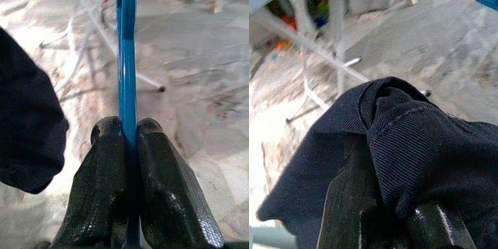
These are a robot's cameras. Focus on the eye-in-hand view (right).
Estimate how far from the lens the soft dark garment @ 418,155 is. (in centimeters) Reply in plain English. In camera coordinates, the soft dark garment @ 418,155 has a depth of 5.7 centimeters.
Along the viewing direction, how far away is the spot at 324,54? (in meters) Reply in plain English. From the lens, the spot at 324,54 is about 0.699 meters away.
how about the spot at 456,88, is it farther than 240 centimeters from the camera No
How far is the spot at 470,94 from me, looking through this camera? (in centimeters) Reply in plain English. The distance between the lens and the spot at 470,94 is 98.0 centimeters.
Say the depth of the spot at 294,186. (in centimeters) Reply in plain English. Relative to the camera, the spot at 294,186 sits at a depth of 11.7 centimeters.
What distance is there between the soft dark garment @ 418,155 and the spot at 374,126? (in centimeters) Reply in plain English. Measured in 3D, the distance from the soft dark garment @ 418,155 to the spot at 374,126 is 1.6 centimeters.
